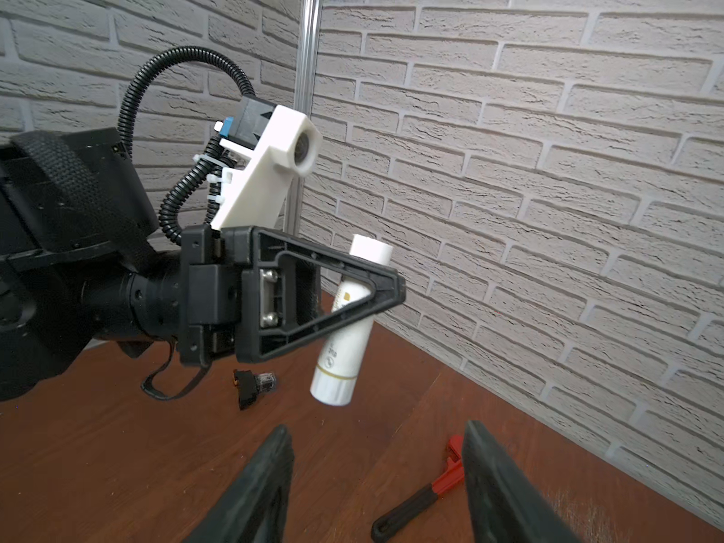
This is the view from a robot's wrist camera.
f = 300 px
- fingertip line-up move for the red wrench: Right: 0.03 m, down: 0.38 m.
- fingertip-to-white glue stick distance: 0.08 m.
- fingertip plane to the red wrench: 0.15 m.
